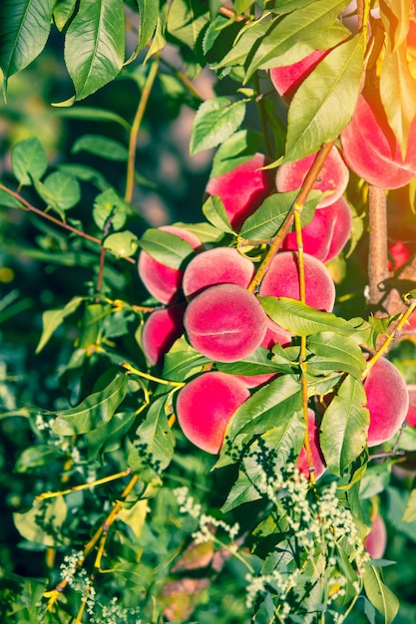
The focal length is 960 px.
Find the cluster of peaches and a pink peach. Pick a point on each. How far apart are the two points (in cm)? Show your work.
Cluster of peaches: pixel (231, 275), depth ≈ 81.1 cm
Pink peach: pixel (208, 408), depth ≈ 79.2 cm
Gap across the image ≈ 11.2 cm
Depth gap = 81.1 − 79.2 = 1.9 cm
Straight-line distance = √(gap across the image² + depth gap²) = √(11.2² + 1.9²) = 11.4 cm
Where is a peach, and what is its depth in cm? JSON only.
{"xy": [385, 401], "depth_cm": 80.0}
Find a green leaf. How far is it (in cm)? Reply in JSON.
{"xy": [325, 100], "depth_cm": 70.6}
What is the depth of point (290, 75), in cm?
75.8
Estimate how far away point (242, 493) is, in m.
0.762
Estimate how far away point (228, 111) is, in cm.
85.5
